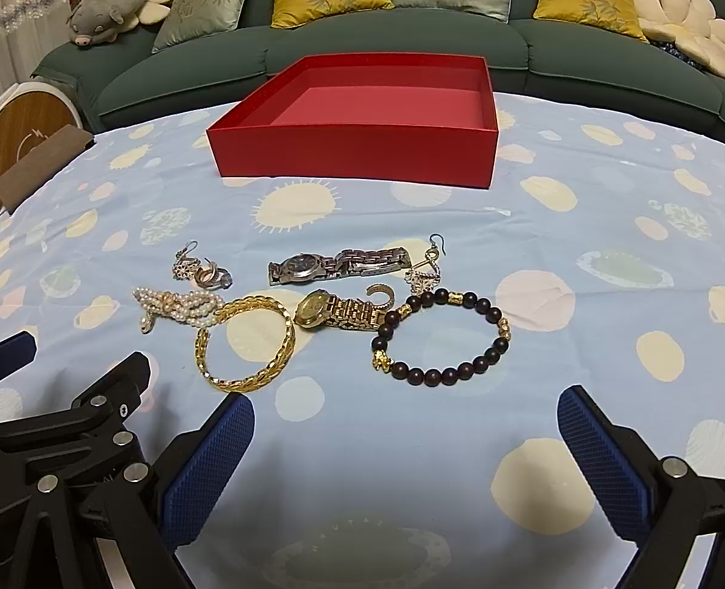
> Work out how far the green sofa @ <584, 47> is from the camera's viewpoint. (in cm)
The camera is 70.6 cm from the green sofa @ <584, 47>.
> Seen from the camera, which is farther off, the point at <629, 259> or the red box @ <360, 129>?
The red box @ <360, 129>, by depth.
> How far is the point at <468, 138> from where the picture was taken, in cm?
Close to 23.7 cm.
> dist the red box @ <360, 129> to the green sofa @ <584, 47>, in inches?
They're about 36.3 in apart.
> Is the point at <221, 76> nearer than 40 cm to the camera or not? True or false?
False
